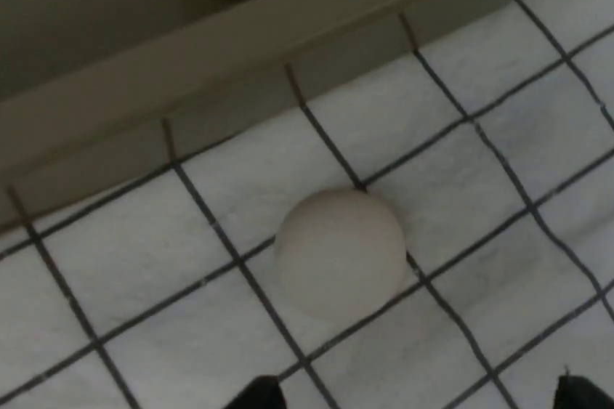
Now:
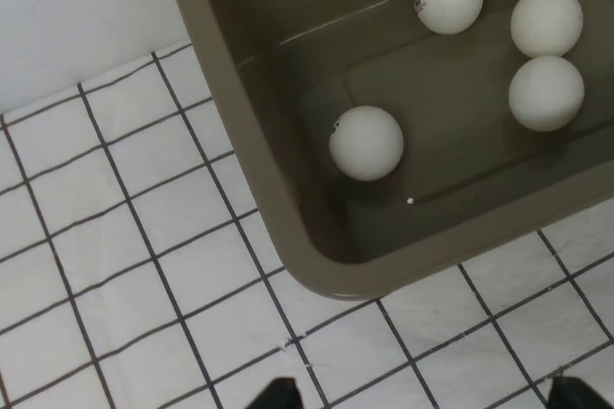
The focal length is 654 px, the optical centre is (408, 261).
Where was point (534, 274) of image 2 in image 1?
[176, 261]
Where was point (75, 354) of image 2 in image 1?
out of view
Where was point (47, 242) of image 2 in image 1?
out of view
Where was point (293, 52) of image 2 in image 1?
out of view
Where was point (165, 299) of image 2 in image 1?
out of view
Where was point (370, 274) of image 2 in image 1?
out of view
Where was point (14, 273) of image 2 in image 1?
out of view
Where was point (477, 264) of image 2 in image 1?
[72, 249]
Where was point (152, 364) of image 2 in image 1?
out of view
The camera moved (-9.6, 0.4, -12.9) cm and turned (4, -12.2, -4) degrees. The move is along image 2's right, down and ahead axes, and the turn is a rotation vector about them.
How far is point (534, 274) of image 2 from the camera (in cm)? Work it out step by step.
Same point in image 1: (176, 261)
Lens distortion: small
Without the rotation = (176, 261) rotated by (-4, 12.2, 4) degrees = (323, 295)
Shift in x = 323 − 534 = -211 px
Pixels from centre = 323 − 408 = -85 px
Depth = (focal length × move right − pixels from centre × move ahead) ÷ shift = (654 × (-9.6) − (-85) × (-12.9)) ÷ (-211) = (-6278.4 − 1096.5) ÷ (-211) = -7374.9 ÷ (-211) = 35.0 cm
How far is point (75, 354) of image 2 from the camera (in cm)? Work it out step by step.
Same point in image 1: out of view, so can't triangulate
Estimated depth ≈ 34.5 cm
